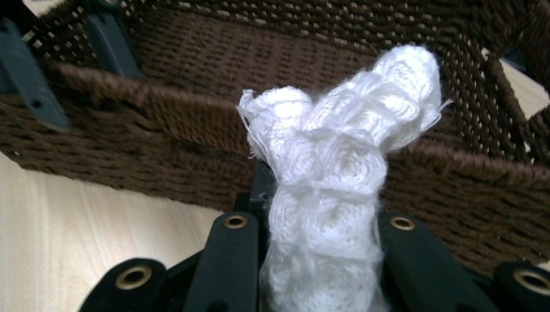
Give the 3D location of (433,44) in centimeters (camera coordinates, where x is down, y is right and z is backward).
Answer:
(-13.0, 18.7, -32.9)

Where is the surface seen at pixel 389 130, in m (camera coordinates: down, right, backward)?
(-0.006, 0.027, -0.067)

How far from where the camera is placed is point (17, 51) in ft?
0.325

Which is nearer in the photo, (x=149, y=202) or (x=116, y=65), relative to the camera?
(x=116, y=65)

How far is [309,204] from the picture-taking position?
0.065 m

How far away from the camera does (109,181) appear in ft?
0.677

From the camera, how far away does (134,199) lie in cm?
21.5

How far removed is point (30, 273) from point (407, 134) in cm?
23.2

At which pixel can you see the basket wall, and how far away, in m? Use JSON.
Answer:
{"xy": [161, 117], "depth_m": 0.124}

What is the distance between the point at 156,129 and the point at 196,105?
32 mm

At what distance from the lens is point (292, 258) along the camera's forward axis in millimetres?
63

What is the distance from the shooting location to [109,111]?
131 millimetres

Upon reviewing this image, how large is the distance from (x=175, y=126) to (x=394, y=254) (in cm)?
10.2

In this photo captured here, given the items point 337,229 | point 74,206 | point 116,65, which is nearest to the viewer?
point 337,229

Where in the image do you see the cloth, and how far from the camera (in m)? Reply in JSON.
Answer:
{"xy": [337, 161], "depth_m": 0.066}

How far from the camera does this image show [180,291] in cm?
6.5

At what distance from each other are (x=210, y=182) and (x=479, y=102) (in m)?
0.253

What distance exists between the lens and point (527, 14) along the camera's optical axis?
22.0cm
